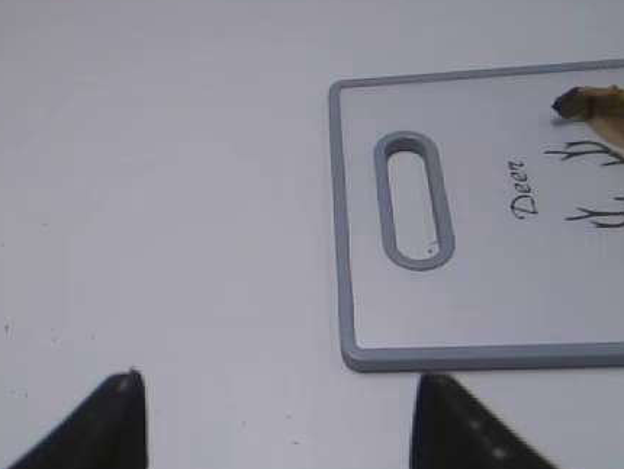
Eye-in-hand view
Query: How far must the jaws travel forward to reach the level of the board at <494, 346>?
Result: 21.9 cm
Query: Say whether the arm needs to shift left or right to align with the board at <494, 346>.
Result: Right
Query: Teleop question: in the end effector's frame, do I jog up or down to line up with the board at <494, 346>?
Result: Down
